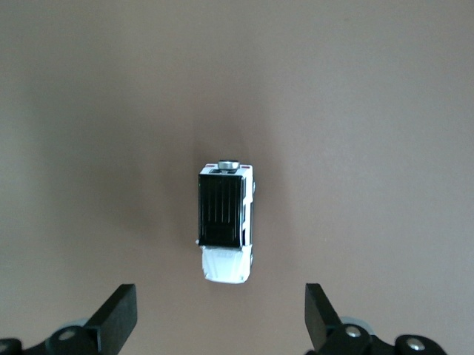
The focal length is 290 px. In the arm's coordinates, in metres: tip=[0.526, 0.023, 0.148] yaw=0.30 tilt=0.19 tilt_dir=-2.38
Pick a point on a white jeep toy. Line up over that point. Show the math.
White jeep toy: at (225, 230)
Spot straight below the gripper: (248, 224)
Offset right in the image ≈ -0.021 m
Offset up in the image ≈ -0.002 m
Image right, in the arm's axes = (cos(yaw), sin(yaw)) = (cos(0.30), sin(0.30)) = (0.955, 0.296)
Image up, in the arm's axes = (-sin(yaw), cos(yaw)) = (-0.296, 0.955)
Move = offset right * image right + offset up * image up = -0.021 * (0.955, 0.296) + (-0.002) * (-0.296, 0.955) = (-0.019, -0.008) m
Target = tip + move = (0.526, 0.023) + (-0.019, -0.008) = (0.507, 0.015) m
Distance to move = sqrt((-0.019)^2 + (-0.008)^2) = 0.021 m
Lined up to begin with (within 0.02 m)? 0.021 >= 0.02, so no
